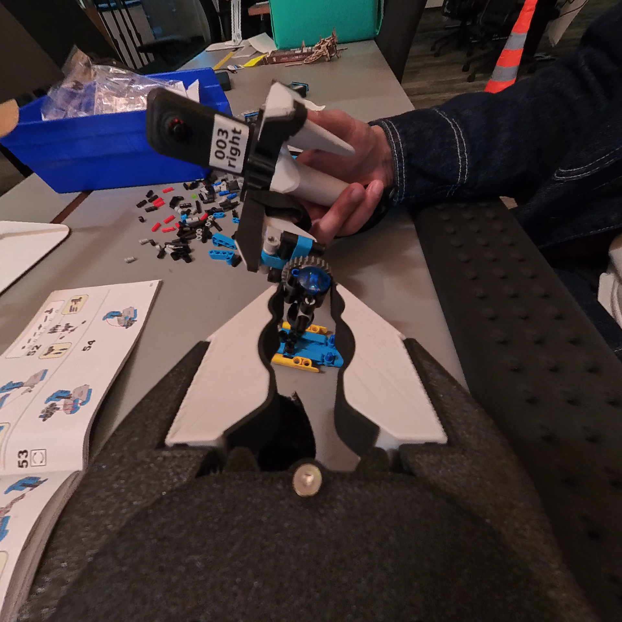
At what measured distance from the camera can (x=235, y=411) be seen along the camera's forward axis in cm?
6.9

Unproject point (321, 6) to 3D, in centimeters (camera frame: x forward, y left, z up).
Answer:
(92.4, -3.7, 107.6)

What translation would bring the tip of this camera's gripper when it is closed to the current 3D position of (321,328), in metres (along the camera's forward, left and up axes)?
(0.071, -0.009, -0.030)

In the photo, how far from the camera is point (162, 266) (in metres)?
0.308

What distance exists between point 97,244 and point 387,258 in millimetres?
373

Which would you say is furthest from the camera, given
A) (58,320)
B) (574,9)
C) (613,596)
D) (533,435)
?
(574,9)

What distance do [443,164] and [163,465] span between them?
0.312 metres

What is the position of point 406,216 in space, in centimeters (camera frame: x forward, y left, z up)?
(32.2, -11.8, 11.6)

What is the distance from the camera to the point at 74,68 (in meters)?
0.419

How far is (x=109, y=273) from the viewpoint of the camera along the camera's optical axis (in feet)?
1.011

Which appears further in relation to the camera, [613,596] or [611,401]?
[611,401]

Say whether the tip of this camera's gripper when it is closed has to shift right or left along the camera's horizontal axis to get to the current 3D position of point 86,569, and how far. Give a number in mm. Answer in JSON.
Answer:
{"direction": "left", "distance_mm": 36}

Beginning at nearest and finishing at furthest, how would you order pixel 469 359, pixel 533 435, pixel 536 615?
pixel 536 615 → pixel 533 435 → pixel 469 359

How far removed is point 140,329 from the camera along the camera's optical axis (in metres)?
0.251

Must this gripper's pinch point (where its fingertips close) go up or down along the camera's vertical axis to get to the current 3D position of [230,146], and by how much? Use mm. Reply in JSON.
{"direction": "up", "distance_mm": 132}

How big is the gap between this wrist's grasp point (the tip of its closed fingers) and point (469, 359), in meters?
0.137

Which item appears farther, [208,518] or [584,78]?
[584,78]

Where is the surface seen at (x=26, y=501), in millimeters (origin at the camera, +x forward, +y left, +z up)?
(159, 173, -115)

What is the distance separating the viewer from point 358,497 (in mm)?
49

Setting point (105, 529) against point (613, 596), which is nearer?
point (105, 529)

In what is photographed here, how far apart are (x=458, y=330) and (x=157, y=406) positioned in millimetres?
215

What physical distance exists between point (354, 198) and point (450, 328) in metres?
0.135

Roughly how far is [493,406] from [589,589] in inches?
3.27

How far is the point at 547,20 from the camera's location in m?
2.426

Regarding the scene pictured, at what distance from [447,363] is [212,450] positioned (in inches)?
7.70

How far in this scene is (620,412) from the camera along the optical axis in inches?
6.16

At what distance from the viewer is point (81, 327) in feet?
0.847
